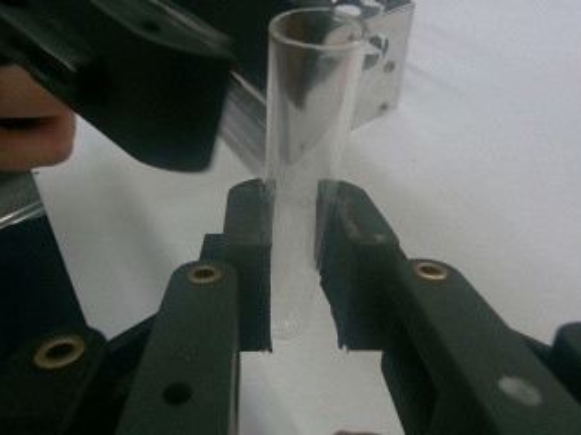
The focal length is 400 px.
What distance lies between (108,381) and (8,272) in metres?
0.266

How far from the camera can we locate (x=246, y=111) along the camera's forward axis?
0.271 m

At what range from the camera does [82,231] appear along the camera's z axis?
0.781ft

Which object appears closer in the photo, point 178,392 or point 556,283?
point 178,392

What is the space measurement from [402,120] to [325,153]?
21.8cm

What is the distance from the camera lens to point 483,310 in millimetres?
66

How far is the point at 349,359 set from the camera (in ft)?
0.579

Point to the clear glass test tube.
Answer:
[307,136]

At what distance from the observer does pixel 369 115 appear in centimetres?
27.7

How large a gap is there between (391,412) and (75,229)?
0.206 m

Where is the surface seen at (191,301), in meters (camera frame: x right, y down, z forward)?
(-0.017, 0.014, 0.065)

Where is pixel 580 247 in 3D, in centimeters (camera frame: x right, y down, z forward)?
(14.4, 1.5, 20.5)

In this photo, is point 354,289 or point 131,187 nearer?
point 354,289

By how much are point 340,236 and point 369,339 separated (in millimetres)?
23

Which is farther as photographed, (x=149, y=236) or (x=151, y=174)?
(x=151, y=174)

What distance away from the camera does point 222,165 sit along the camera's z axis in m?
0.267

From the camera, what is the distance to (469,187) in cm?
23.6

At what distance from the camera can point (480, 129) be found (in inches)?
10.56
